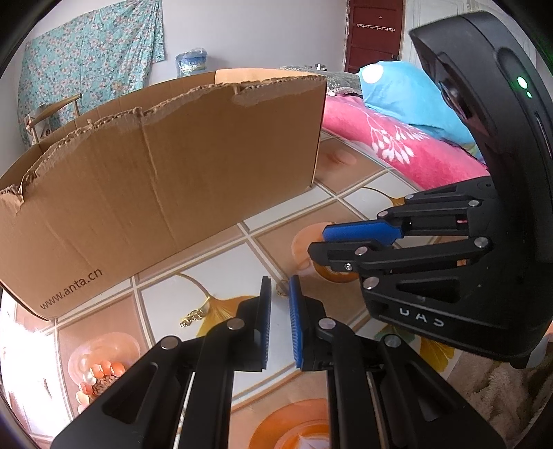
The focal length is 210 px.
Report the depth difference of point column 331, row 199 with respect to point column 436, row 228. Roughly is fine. It's 0.09 meters farther away.
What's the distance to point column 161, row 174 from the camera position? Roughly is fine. 0.10 meters.
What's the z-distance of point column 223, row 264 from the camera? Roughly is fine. I'd estimate 0.14 meters.
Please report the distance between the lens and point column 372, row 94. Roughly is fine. I'd say 0.40 meters.
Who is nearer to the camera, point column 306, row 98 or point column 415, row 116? Point column 306, row 98 is closer to the camera.
